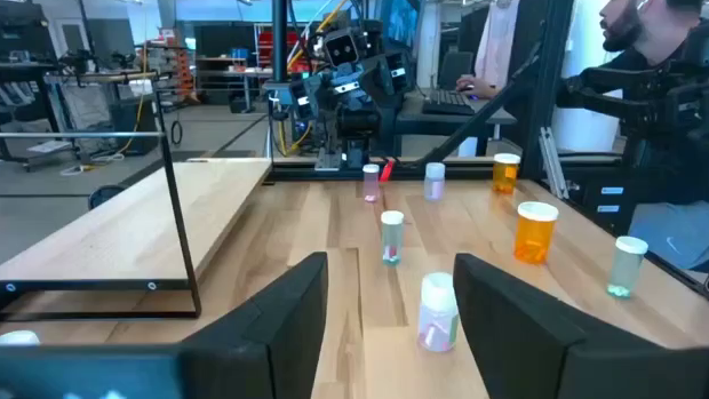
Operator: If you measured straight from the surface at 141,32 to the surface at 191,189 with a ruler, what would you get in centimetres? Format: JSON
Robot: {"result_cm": 352.0}
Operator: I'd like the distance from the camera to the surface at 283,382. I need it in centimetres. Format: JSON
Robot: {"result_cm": 6.5}
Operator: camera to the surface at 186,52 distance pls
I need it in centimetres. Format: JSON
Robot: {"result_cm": 336.0}
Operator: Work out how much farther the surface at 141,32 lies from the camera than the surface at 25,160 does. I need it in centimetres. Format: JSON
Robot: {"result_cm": 55.7}
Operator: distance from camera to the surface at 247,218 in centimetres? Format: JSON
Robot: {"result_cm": 44.0}
